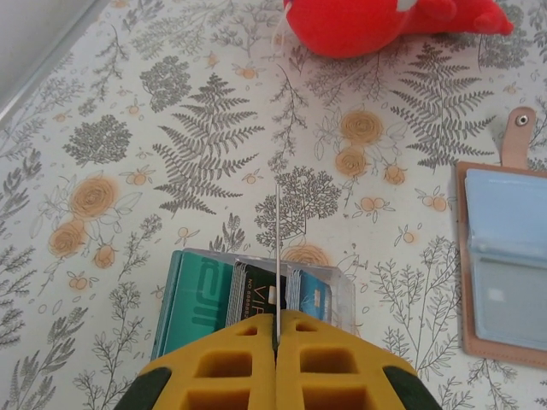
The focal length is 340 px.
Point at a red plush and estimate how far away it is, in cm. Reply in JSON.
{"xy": [337, 29], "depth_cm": 29.0}
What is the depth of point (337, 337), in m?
0.07
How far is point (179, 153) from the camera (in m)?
0.31
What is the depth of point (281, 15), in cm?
38.5
